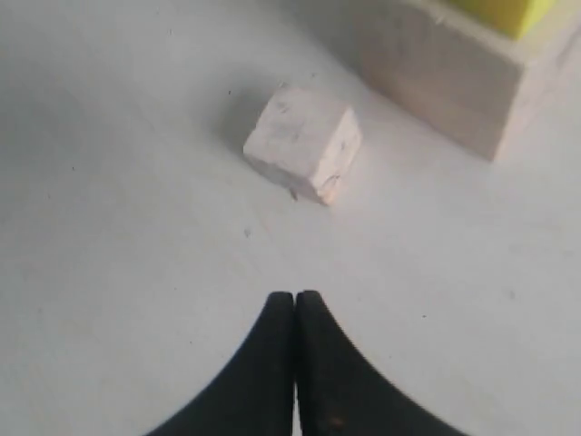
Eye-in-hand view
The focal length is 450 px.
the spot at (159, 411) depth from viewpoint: 232 millimeters
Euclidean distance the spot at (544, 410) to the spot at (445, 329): 47 millimeters
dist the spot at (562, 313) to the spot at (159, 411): 196 millimeters
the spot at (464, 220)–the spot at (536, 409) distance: 83 millimeters
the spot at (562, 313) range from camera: 190 millimeters
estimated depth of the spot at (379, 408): 67 millimeters
